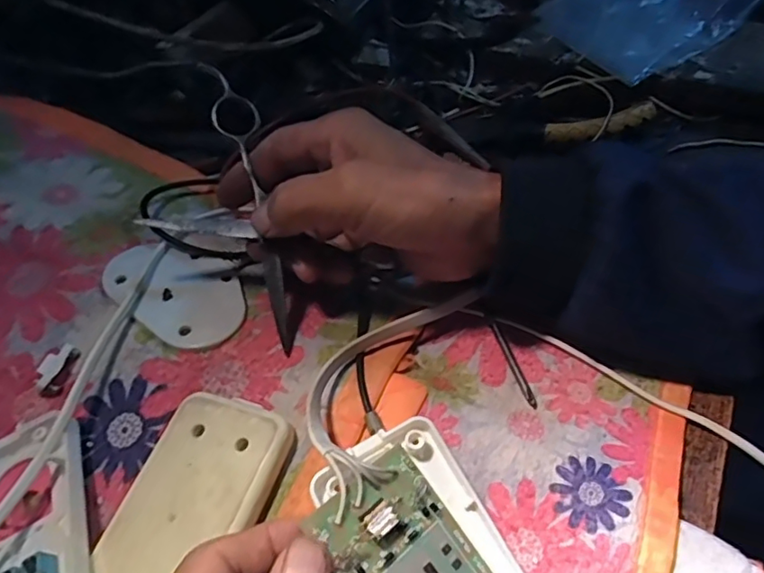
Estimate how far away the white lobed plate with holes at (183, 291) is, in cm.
30.1
